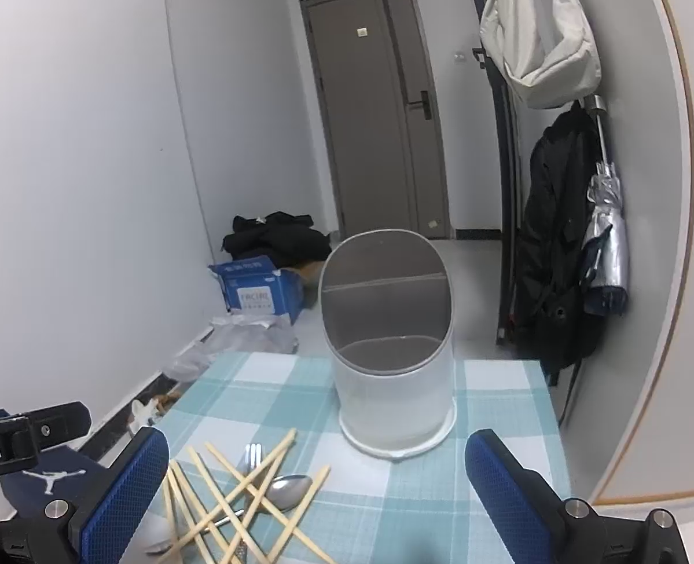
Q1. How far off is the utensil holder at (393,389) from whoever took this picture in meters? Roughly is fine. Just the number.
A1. 0.28

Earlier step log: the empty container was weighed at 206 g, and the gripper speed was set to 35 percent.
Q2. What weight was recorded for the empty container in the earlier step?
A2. The empty container was recorded as weighing 206 g.

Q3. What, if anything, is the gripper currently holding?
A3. Nothing

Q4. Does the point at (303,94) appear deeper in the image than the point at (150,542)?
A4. yep

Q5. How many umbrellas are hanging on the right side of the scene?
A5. One umbrella

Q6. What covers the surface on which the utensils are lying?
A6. A teal and white checked cloth

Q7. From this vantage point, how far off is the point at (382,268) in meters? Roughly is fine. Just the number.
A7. 0.31

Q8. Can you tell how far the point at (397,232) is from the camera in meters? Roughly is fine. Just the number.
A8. 0.34

